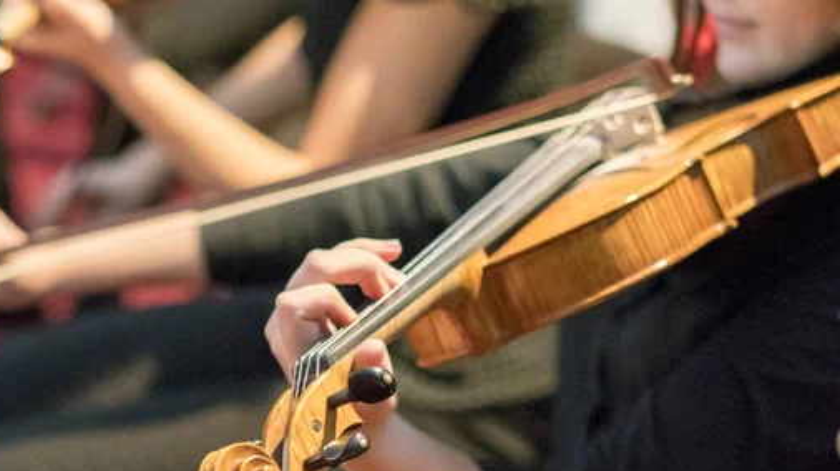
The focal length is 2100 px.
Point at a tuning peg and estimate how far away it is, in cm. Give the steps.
Location: (366, 387)
Edges: (329, 400), (394, 378)
Size in the image = √((394 - 329)² + (400 - 378)²) = 69 px
Actual size ≈ 4.0 cm
Distance from the camera = focal length × actual size / size in the image = 2100 × 4.0 / 69 = 121.7 cm
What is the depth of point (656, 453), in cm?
144.0
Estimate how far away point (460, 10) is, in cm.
176.8
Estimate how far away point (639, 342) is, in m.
1.527
